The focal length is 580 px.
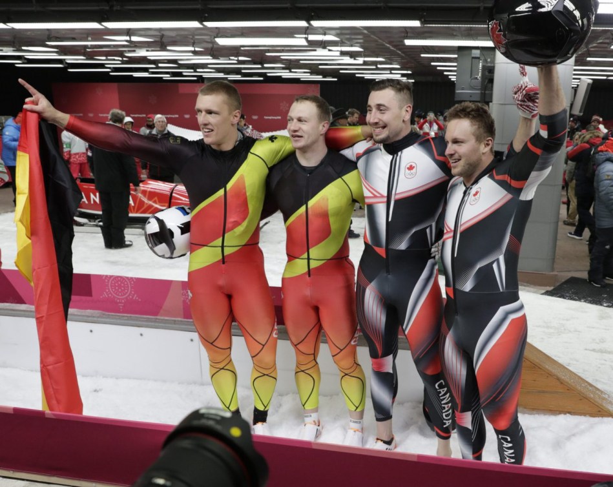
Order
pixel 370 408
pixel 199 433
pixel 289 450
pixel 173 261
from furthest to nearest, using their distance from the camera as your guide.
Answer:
pixel 173 261 > pixel 370 408 > pixel 289 450 > pixel 199 433

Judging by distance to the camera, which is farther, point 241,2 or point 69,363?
point 241,2

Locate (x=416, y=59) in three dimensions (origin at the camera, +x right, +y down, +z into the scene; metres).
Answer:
(3.48, -5.84, 18.25)

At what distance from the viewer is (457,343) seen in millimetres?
2400

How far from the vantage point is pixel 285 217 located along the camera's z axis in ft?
9.54

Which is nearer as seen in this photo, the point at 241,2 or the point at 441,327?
the point at 441,327

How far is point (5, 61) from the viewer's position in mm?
19391

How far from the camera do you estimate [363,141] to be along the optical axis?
2.90m

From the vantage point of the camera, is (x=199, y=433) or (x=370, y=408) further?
(x=370, y=408)

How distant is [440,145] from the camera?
8.64 ft

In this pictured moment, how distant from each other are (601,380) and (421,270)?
6.90 feet

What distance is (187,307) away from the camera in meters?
3.65

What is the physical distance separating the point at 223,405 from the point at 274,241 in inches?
187

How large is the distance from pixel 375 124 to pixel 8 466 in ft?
6.75

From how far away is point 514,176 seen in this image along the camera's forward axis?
2211 millimetres

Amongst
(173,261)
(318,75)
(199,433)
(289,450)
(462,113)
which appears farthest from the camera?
(318,75)

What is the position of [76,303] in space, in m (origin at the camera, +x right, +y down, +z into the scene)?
(-1.54, 0.40, 3.85)

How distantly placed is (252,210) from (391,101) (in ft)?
2.86

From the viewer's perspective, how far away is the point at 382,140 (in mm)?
2678

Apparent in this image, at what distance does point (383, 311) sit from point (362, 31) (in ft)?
33.4

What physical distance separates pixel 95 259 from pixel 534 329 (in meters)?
4.98

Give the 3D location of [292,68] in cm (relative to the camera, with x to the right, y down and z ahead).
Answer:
(-51, -634, 2083)

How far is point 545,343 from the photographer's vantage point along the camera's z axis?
4.59 m
